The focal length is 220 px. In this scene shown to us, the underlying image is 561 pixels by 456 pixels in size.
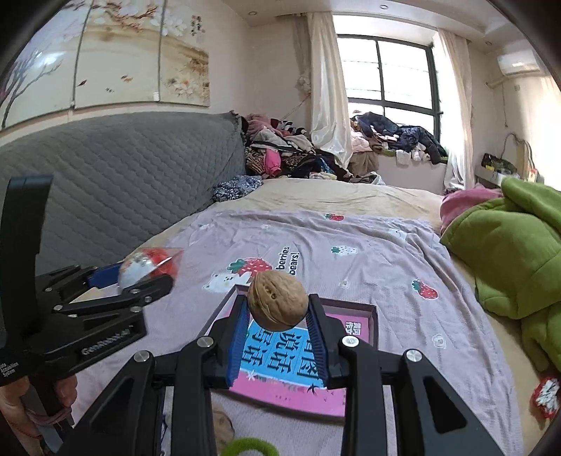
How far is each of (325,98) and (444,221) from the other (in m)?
2.020

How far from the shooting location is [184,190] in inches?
40.65

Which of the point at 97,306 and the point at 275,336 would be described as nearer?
the point at 97,306

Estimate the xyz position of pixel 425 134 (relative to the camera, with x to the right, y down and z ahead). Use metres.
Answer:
(1.882, -1.413, 2.002)

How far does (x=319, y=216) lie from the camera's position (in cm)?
84.4

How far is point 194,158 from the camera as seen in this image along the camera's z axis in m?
1.094

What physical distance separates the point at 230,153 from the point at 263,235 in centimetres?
96.6

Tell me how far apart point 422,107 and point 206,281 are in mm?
3598

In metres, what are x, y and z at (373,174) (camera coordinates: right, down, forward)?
(1.004, -0.745, 2.031)

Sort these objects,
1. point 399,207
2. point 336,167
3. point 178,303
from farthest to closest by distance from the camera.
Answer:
1. point 336,167
2. point 399,207
3. point 178,303

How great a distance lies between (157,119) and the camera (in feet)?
2.844

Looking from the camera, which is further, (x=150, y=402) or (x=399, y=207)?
(x=399, y=207)

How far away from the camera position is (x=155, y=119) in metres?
0.853

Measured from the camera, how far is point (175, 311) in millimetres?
430

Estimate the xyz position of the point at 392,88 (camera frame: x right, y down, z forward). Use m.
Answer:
(1.711, -2.342, 2.241)

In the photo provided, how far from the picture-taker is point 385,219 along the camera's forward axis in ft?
2.596

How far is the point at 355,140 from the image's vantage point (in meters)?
2.161

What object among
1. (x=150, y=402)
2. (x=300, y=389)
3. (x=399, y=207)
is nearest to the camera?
(x=150, y=402)

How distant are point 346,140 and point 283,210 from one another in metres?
1.664

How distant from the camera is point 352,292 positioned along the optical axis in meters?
0.457

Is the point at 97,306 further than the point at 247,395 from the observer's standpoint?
No

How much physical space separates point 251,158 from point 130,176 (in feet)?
3.685

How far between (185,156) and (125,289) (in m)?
1.110
